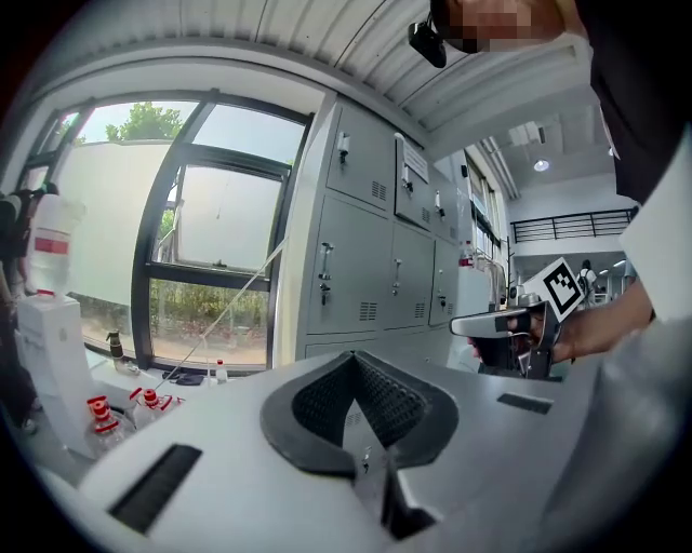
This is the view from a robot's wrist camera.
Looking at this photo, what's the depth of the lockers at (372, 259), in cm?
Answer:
Roughly 56.3 cm.
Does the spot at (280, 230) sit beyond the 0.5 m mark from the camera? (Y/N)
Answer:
Y.
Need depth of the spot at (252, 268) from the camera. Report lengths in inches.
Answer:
Roughly 40.4 in.
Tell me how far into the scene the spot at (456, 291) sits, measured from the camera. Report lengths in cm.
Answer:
Roughly 88.0 cm.
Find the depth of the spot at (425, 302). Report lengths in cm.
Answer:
Roughly 71.7 cm.
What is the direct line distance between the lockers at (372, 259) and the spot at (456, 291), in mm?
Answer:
Roughly 672 mm.
